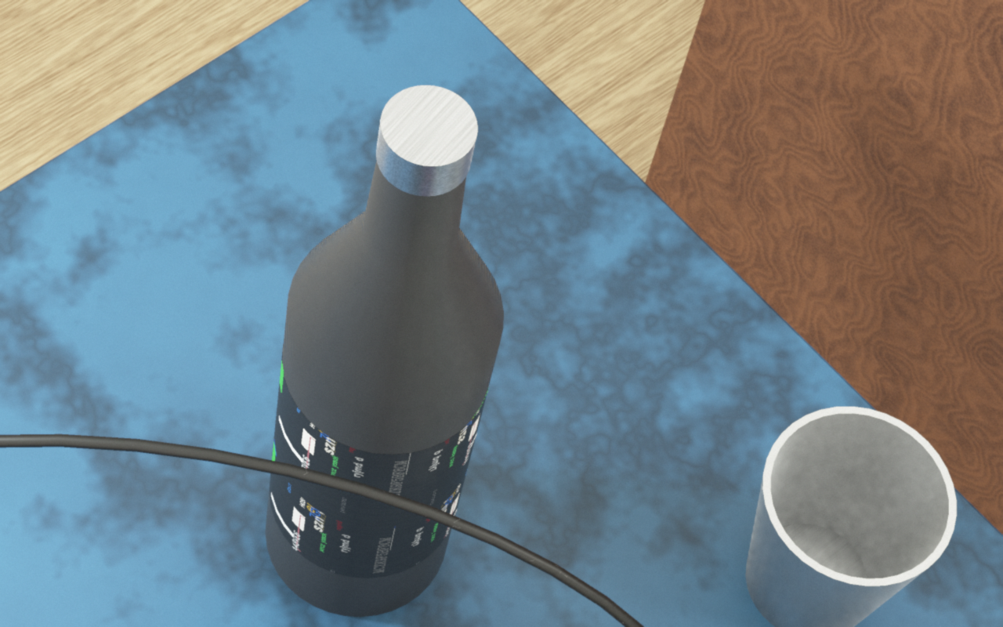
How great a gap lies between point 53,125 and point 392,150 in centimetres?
123.4

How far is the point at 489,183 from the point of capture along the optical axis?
1079mm

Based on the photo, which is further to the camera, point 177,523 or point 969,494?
point 969,494

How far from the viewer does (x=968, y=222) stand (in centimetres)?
144.2

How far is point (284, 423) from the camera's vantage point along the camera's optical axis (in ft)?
2.85

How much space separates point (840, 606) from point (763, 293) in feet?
2.45

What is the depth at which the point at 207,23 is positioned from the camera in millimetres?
1974

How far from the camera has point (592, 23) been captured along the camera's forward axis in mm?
2025

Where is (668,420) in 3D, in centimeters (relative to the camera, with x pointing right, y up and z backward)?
(7.3, -4.7, -103.0)

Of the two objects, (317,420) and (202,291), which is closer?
(317,420)

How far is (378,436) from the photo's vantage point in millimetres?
825

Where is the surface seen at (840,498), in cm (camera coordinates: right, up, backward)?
(14.2, -7.7, -99.1)

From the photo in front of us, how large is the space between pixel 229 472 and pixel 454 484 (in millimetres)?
137

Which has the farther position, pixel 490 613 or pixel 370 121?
pixel 370 121

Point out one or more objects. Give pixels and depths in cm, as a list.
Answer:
- bottle [385, 371]: 79.6 cm

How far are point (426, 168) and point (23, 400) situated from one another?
338mm

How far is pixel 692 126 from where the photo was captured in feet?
5.32

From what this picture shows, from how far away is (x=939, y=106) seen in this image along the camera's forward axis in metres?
1.40
